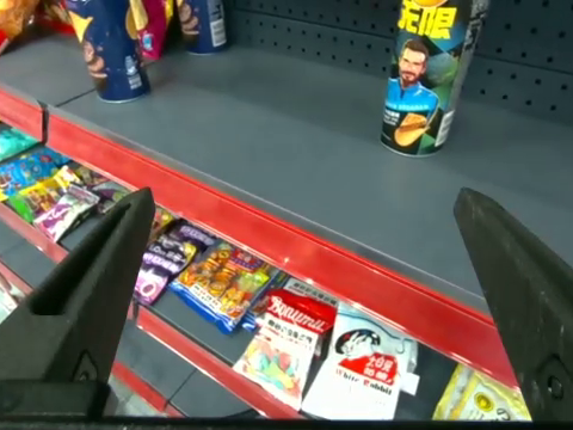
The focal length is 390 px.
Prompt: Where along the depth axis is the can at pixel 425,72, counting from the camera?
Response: 335mm

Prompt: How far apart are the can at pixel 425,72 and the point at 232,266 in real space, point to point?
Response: 538mm

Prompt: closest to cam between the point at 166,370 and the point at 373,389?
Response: the point at 373,389

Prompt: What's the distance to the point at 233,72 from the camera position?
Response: 543mm

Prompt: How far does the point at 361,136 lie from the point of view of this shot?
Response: 421mm

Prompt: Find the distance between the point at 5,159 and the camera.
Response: 1074mm

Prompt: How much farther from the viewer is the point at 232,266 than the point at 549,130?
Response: 333mm

